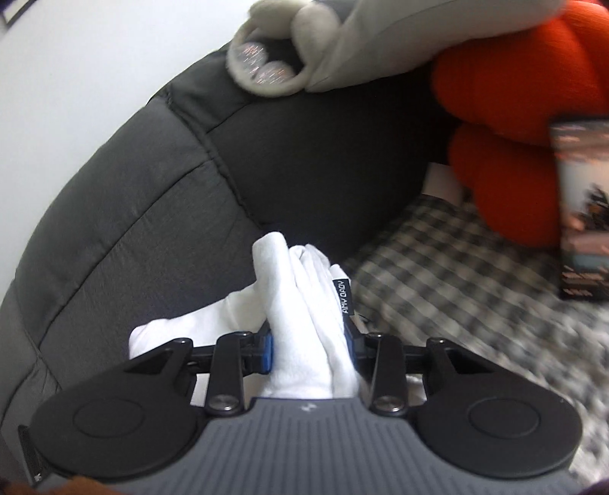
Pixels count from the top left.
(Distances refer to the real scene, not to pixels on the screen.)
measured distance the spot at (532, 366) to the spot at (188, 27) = 31.3 inches
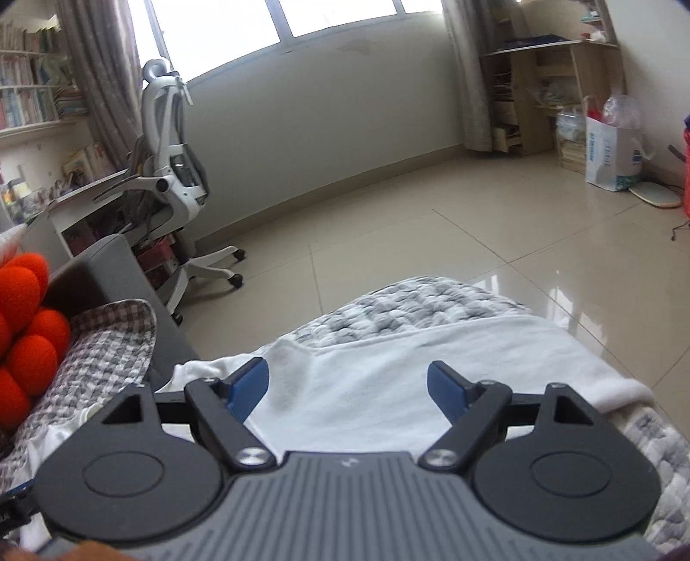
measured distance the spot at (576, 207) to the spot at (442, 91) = 50.0 inches
